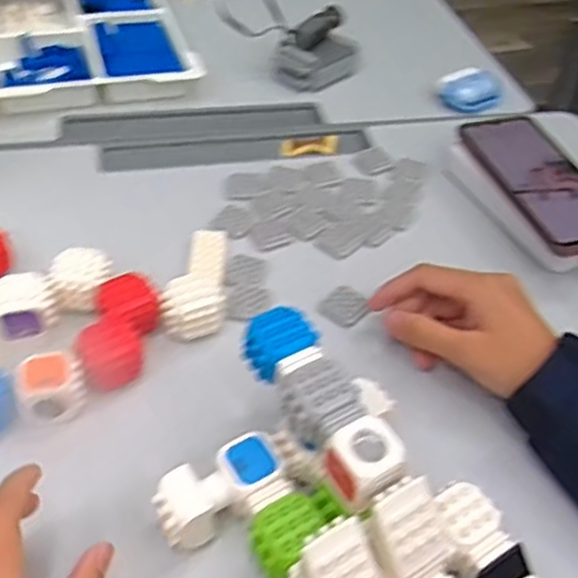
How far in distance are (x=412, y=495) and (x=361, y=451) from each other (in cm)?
3.0

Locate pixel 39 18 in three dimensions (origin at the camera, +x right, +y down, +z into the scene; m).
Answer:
(-0.270, -0.293, 0.768)

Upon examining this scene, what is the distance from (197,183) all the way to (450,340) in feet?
0.843

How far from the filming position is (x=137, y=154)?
63.1 cm

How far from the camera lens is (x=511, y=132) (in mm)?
605

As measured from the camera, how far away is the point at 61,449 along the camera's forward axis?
0.425 meters

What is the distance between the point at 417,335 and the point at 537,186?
18.4cm

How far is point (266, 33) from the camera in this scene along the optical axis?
2.376 ft

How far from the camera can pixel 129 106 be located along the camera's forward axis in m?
0.684

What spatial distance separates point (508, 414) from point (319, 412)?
0.143m

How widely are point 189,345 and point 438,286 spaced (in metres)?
0.167

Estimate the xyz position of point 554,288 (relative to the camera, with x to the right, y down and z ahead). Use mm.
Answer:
(203, -1, 551)

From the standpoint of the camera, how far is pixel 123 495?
1.345 feet

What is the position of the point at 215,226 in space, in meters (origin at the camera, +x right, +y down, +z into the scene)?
(-0.057, -0.049, 0.563)

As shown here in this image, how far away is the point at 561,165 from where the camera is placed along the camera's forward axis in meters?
0.587

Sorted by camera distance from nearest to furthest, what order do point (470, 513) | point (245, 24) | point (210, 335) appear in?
point (470, 513) < point (210, 335) < point (245, 24)

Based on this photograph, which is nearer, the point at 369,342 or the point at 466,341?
the point at 466,341

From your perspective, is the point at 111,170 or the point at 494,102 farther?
the point at 494,102

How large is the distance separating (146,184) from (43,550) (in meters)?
0.301

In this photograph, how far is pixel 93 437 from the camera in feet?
1.416

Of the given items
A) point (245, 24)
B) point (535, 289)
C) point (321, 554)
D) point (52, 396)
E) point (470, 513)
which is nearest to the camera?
point (321, 554)

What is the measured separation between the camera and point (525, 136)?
606 millimetres

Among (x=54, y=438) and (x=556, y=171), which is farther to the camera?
(x=556, y=171)
